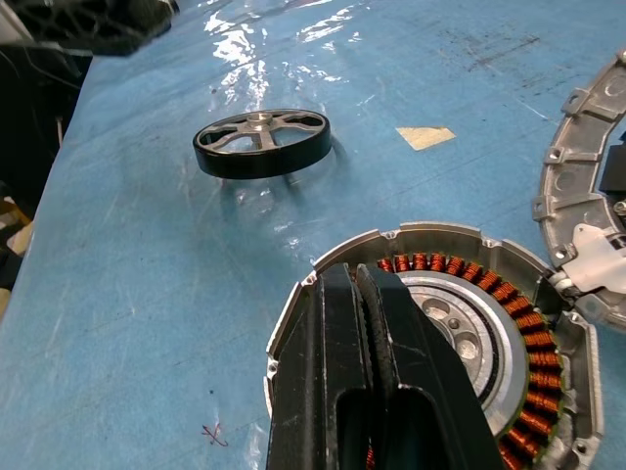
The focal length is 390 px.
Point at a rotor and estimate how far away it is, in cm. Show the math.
Location: (260, 143)
Edge pixels: (196, 153), (329, 134)
Size in the image = √((329 − 196)² + (153 − 134)²) = 134 px
Real size ≈ 7.7 cm
Depth = focal length × real size ÷ size in the image = 390 × 7.7 ÷ 134 = 22.4 cm
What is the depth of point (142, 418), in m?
0.161
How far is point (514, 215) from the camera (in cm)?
17.3
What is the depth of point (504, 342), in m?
0.113
